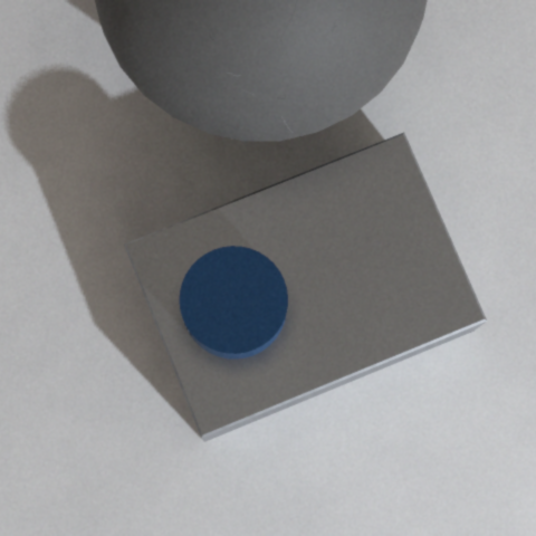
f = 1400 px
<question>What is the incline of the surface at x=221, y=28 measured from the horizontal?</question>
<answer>37°</answer>
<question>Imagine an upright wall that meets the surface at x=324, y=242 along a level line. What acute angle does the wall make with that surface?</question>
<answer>90°</answer>
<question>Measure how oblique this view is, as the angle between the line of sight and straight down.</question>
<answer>9°</answer>
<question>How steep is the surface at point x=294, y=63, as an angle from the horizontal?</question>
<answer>50°</answer>
